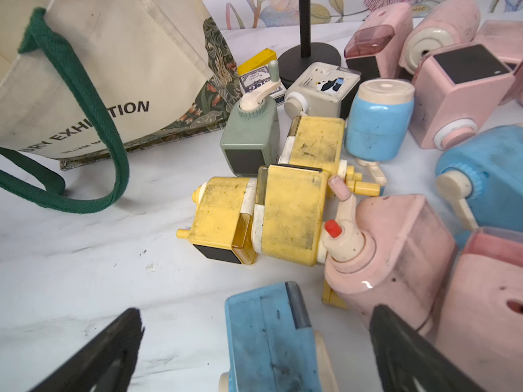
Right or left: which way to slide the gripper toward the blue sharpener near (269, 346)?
Right
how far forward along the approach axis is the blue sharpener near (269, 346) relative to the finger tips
~3.0cm
